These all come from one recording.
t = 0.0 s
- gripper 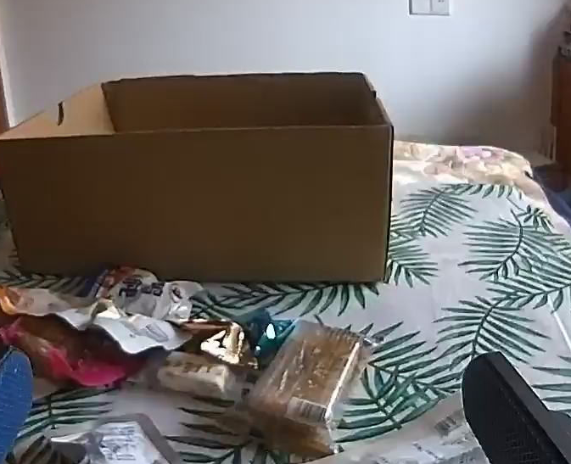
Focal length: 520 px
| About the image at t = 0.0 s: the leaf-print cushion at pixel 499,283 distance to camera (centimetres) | 39 |
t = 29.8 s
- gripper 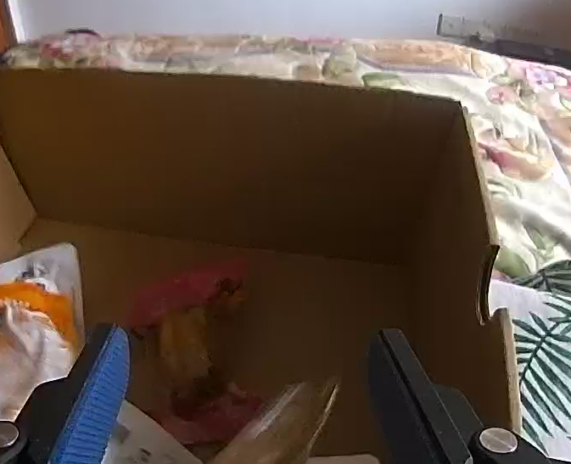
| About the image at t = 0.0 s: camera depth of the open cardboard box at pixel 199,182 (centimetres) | 37 |
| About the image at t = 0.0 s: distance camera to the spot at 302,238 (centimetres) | 38 |
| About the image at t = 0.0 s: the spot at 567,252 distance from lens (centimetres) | 42 |
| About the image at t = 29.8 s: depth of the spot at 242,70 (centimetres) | 107 |
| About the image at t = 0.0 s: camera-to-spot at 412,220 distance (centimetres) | 50 |
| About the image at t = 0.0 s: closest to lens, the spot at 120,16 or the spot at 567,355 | spot at 567,355 |
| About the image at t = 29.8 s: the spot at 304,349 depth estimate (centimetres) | 29 |
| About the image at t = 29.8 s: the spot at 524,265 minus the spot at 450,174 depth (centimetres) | 43 |
